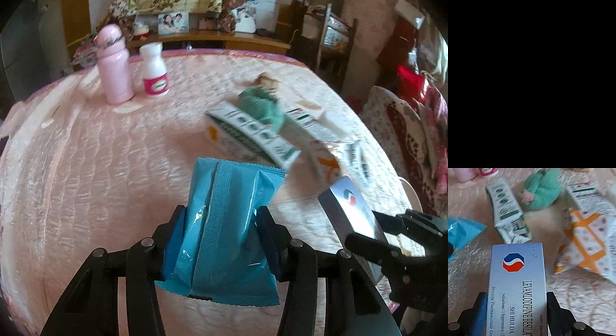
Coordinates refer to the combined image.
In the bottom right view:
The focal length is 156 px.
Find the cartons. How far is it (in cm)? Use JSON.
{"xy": [509, 214], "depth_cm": 17.3}
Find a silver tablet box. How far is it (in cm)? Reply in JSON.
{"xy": [518, 305], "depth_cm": 10.4}
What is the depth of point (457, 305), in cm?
18.2
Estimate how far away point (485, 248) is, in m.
0.225
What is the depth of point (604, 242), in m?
0.148
